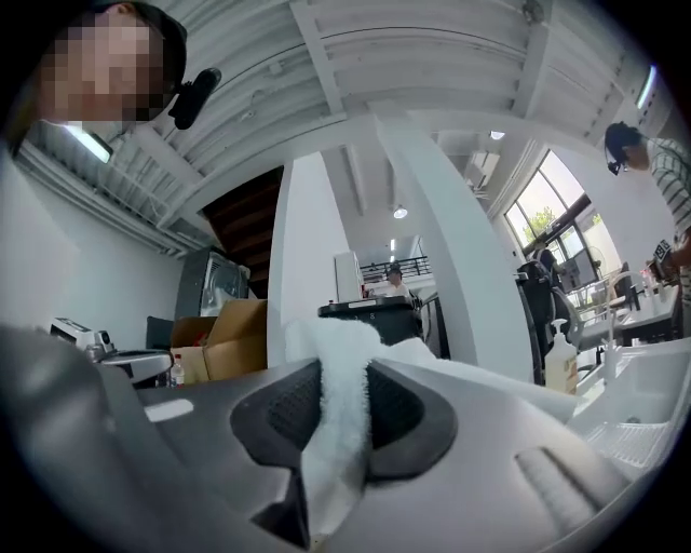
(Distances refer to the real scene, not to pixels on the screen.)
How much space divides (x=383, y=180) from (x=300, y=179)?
4.958 metres

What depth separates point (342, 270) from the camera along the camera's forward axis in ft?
6.809

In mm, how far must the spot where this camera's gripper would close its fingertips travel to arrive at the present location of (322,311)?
729

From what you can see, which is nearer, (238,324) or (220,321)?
(220,321)

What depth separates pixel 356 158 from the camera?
4436 millimetres

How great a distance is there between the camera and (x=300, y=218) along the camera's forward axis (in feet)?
4.196

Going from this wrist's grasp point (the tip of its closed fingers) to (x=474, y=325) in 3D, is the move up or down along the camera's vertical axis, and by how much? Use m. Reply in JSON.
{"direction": "down", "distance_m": 0.094}

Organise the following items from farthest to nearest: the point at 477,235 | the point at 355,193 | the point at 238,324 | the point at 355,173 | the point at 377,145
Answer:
the point at 355,193 → the point at 355,173 → the point at 377,145 → the point at 238,324 → the point at 477,235

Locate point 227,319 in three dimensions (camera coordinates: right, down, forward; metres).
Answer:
(-0.529, 0.199, 0.632)

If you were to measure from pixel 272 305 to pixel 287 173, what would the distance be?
111.1 cm

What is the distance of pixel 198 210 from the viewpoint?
1567mm

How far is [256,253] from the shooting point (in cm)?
223.9

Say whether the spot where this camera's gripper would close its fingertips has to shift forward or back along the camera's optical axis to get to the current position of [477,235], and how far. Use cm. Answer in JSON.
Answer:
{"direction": "forward", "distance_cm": 35.6}

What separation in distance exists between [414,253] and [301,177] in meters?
6.325

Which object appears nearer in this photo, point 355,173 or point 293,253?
point 293,253

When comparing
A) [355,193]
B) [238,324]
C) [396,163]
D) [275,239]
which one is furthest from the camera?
[355,193]

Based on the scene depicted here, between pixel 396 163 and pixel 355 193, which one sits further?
pixel 355 193

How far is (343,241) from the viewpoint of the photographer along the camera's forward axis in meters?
3.182

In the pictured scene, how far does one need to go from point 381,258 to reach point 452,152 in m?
4.781

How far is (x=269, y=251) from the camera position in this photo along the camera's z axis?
2209mm

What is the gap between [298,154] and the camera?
1258 mm

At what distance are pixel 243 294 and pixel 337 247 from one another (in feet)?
4.857

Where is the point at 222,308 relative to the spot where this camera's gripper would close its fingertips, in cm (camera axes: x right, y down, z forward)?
(-49.7, 8.5, 47.2)

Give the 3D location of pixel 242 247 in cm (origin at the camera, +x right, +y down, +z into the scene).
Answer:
(-143.9, -38.7, 207.0)

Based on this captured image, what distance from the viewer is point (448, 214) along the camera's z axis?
20.31 inches

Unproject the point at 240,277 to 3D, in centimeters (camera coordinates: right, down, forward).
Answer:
(-113.4, 2.0, 160.1)

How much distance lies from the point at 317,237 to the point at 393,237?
18.162 ft
